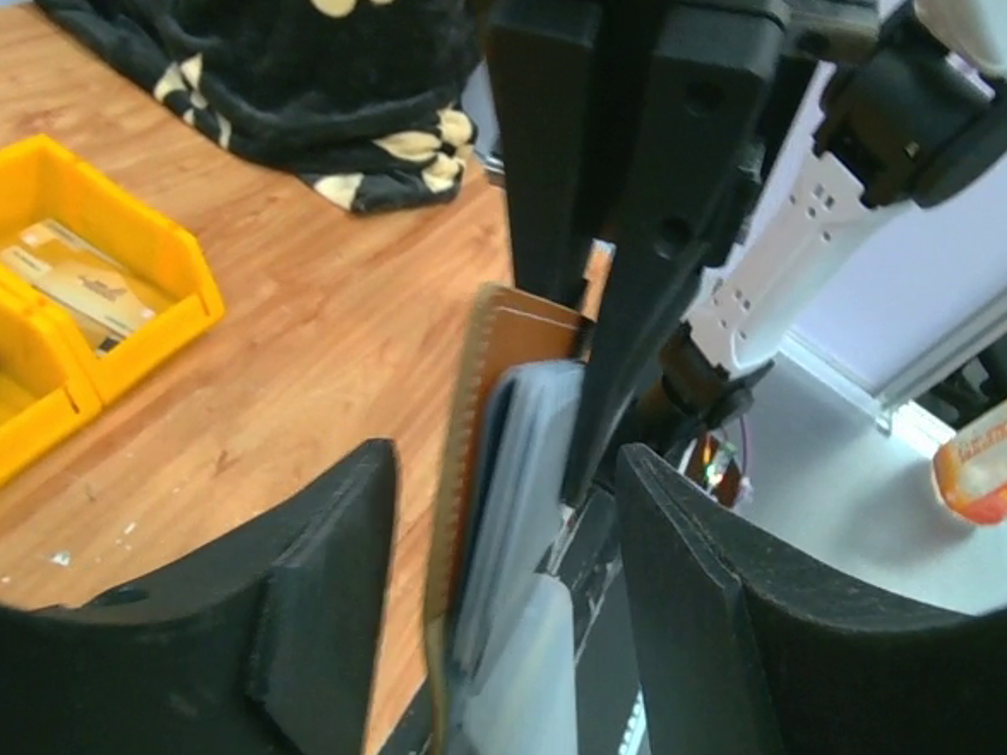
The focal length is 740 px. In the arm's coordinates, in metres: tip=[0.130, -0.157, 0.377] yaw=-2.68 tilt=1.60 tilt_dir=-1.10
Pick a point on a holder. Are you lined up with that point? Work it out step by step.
Holder: pixel (492, 432)
Going straight down, the gripper lands at: (499, 447)
Error right in the picture ≈ -0.002 m
Error up in the picture ≈ 0.002 m
Picture right, in the arm's axes = (cos(yaw), sin(yaw)) = (cos(-2.68), sin(-2.68)) = (-0.895, -0.445)
Picture up, in the arm's axes = (-sin(yaw), cos(yaw)) = (0.445, -0.895)
Move = error right × picture right + error up × picture up = -0.002 × (-0.895, -0.445) + 0.002 × (0.445, -0.895) = (0.003, -0.001) m
Goal = tip + move = (0.130, -0.157) + (0.003, -0.001) = (0.133, -0.158) m
Length of the move = √(0.003² + (-0.001)²) = 0.003 m
Lined up (within 0.02 m)? 0.003 < 0.02, so yes
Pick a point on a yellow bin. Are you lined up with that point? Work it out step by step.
Yellow bin: pixel (134, 348)
Going straight down, the gripper lands at: (499, 447)
Error right in the picture ≈ -0.144 m
Error up in the picture ≈ 0.249 m
Picture right, in the arm's axes = (cos(yaw), sin(yaw)) = (cos(-2.68), sin(-2.68)) = (-0.895, -0.445)
Picture up, in the arm's axes = (-sin(yaw), cos(yaw)) = (0.445, -0.895)
Move = error right × picture right + error up × picture up = -0.144 × (-0.895, -0.445) + 0.249 × (0.445, -0.895) = (0.240, -0.159) m
Goal = tip + move = (0.130, -0.157) + (0.240, -0.159) = (0.370, -0.316) m
Length of the move = √(0.240² + (-0.159)²) = 0.288 m
Lined up (within 0.02 m)? 0.288 ≥ 0.02, so no
